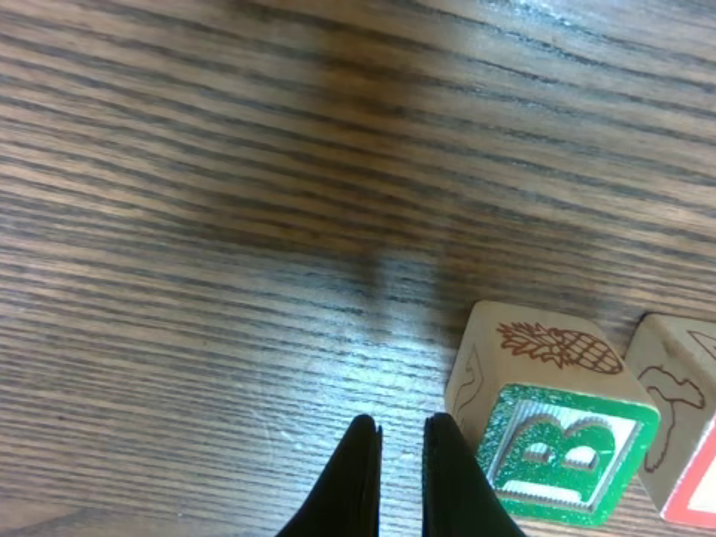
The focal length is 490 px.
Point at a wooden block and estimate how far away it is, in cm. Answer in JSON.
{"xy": [549, 404], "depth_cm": 8.2}
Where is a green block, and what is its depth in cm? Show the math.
Position in the image: (566, 440)
Opposite edges: (480, 442), (636, 469)
Size in the image = √((636 − 480)² + (469 − 442)²) = 158 px
Real size ≈ 3.0 cm
Depth = focal length × real size / size in the image = 490 × 3.0 / 158 = 9.3 cm
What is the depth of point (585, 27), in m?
0.085
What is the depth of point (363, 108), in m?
0.092
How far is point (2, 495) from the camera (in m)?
0.135
